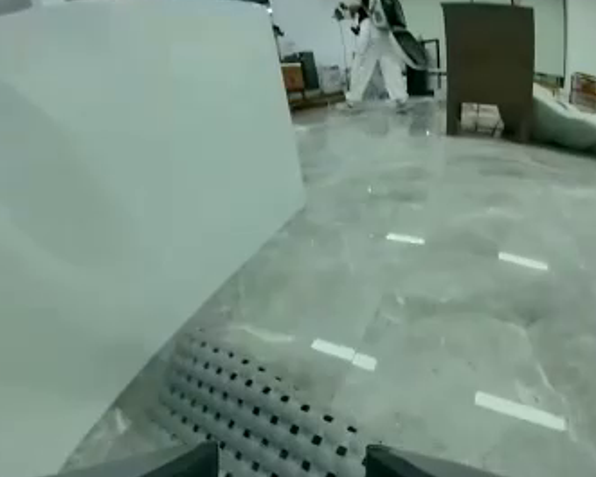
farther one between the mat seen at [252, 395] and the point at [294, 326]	The point at [294, 326].
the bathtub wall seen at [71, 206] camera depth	0.307 meters.
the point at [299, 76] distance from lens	4.389 meters.
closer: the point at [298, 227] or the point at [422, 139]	The point at [298, 227].
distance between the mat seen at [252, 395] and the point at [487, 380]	0.320 meters.
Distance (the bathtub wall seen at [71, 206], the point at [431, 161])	1.233 meters.
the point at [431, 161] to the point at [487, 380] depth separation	0.843 meters.
